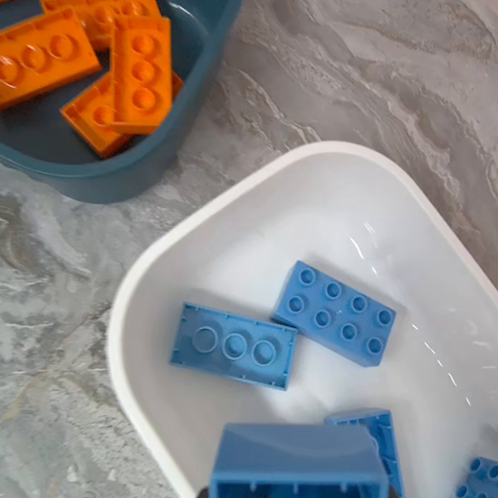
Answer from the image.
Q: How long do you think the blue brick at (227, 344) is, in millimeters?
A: Around 63mm, longest side.
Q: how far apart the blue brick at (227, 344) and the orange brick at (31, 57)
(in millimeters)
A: Roughly 186mm in a straight line.
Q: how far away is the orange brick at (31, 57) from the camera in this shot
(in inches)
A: The depth is 9.4in.
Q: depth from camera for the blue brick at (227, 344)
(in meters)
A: Maybe 0.232m.
